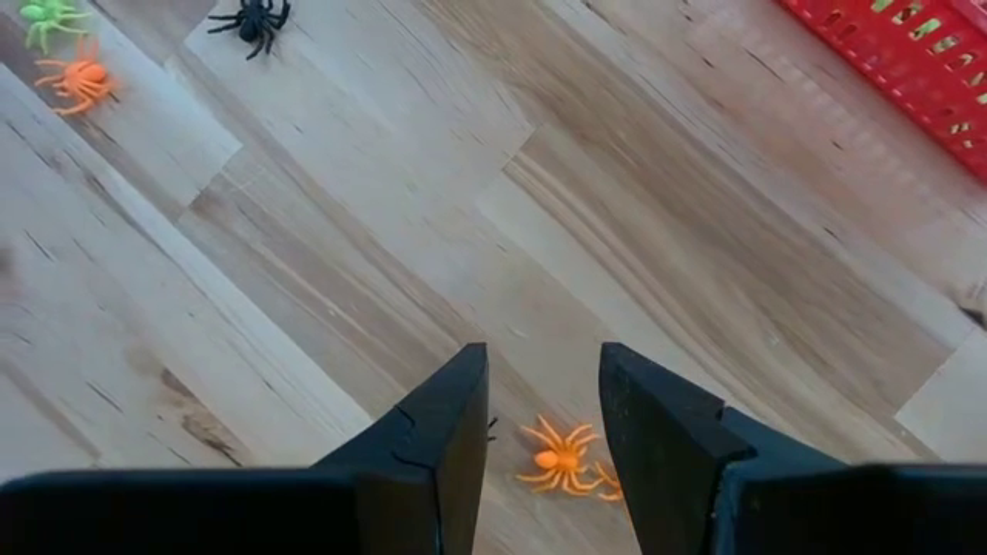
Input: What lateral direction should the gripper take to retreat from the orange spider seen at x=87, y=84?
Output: right
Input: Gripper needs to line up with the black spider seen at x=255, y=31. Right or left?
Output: left
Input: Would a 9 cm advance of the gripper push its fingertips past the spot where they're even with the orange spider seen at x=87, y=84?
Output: no
